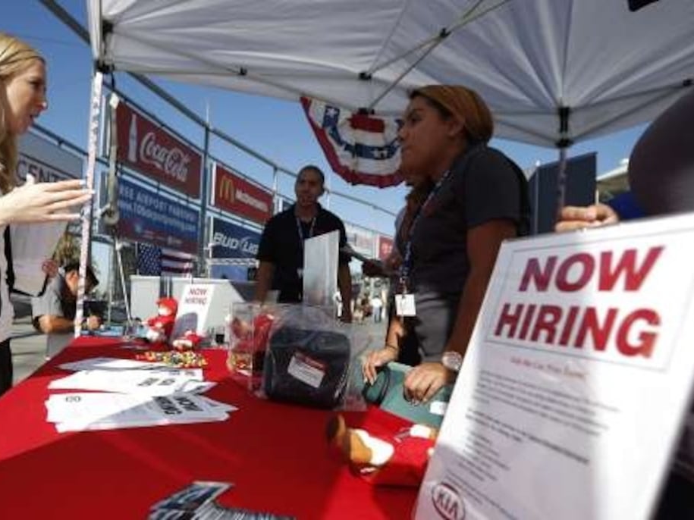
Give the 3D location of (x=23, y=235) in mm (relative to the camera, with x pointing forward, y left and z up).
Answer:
(1444, 852, 65)

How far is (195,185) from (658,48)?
16.3 ft

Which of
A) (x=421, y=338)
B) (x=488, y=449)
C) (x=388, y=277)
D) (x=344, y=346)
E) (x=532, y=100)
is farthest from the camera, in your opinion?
(x=532, y=100)

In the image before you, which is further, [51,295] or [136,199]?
[136,199]

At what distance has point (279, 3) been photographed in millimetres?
2734

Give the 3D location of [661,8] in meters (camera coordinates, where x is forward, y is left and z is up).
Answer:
(2.95, -1.59, 1.27)

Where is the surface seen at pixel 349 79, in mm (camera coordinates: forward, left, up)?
(3729, -12, 1191)

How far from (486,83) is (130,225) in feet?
12.1

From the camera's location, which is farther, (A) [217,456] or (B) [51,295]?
(B) [51,295]

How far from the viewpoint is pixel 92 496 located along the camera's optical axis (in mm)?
650

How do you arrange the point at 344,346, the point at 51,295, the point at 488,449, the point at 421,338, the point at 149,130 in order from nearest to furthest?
the point at 488,449 → the point at 344,346 → the point at 421,338 → the point at 51,295 → the point at 149,130

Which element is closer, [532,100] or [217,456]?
[217,456]

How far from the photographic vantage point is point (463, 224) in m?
1.48

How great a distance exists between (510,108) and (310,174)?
5.45ft

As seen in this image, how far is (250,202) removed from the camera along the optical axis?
9.15 metres

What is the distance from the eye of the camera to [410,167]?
1.70 meters

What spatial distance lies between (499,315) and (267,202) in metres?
9.46

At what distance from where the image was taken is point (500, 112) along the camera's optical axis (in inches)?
160

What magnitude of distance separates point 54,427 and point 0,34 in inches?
39.2

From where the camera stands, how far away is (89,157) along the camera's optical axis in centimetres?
291

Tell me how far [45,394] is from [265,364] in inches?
19.0

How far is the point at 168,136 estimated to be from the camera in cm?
571

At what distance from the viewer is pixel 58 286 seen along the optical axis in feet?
9.82
